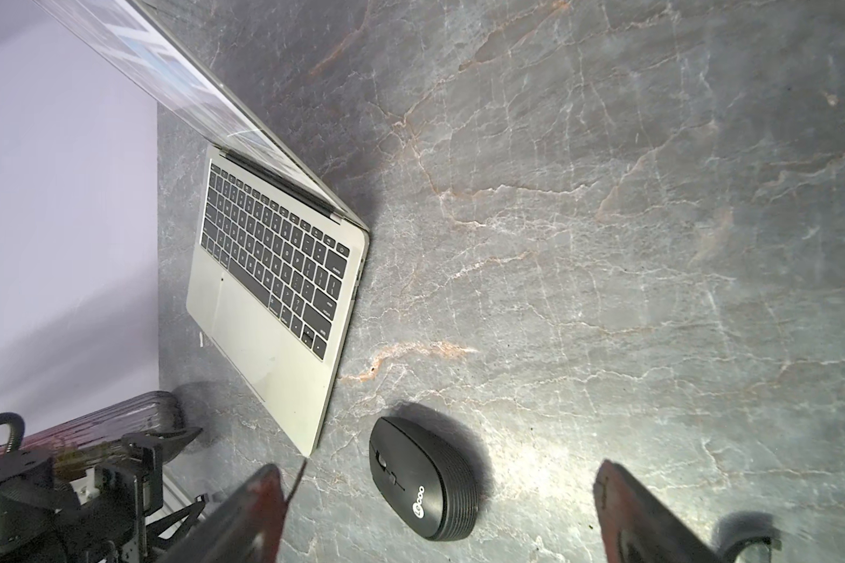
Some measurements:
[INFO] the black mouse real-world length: 4 inches
